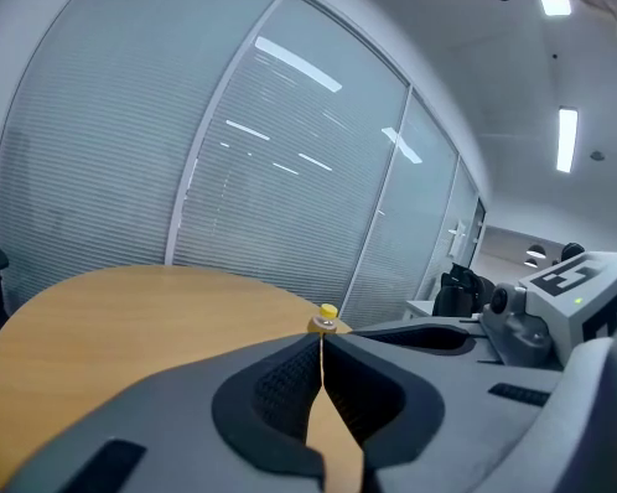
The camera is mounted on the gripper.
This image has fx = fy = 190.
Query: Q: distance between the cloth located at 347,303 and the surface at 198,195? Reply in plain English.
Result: I can't see the cloth here.
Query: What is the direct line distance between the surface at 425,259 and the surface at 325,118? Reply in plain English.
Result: It comes to 1.657 meters.
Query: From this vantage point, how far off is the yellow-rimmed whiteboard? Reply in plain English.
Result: This photo doesn't show any yellow-rimmed whiteboard.
